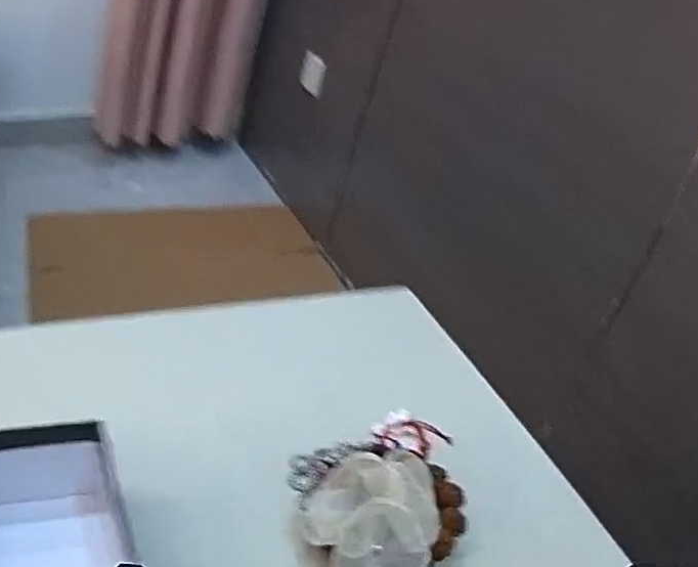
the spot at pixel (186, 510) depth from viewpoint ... 0.334 meters
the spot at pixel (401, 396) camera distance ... 0.461 meters
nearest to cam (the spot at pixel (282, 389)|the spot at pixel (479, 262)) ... the spot at pixel (282, 389)
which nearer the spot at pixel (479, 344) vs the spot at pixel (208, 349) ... the spot at pixel (208, 349)
